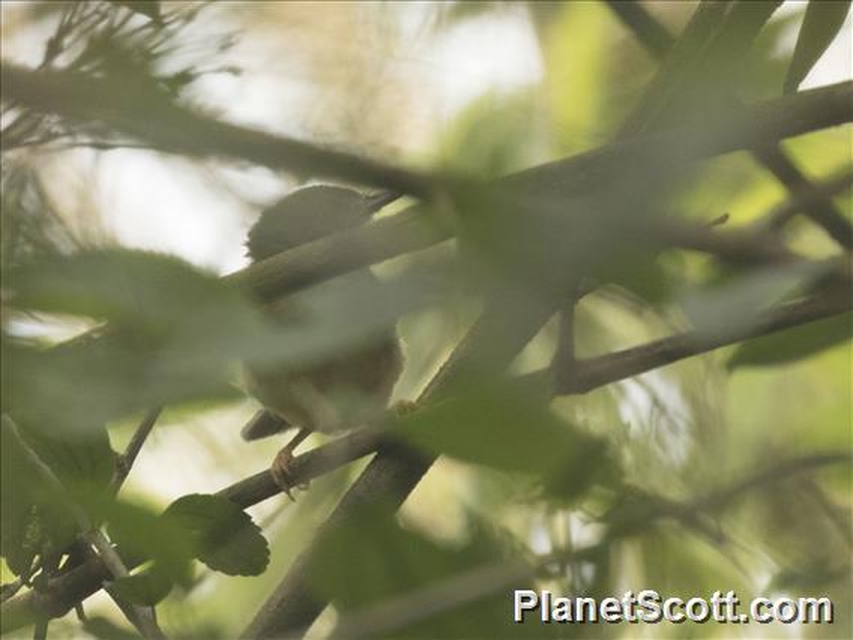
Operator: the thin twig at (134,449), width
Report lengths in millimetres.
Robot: I'd estimate 3 mm.
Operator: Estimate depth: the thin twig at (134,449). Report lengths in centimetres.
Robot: Depth: 51.5 cm.
